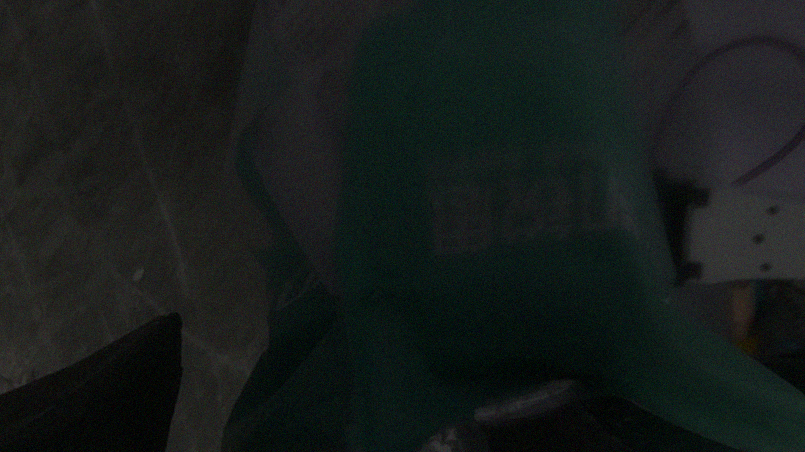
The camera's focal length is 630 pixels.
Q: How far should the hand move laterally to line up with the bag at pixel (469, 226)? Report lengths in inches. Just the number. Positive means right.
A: 1.0
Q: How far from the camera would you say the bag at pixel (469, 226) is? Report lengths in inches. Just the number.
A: 4.4
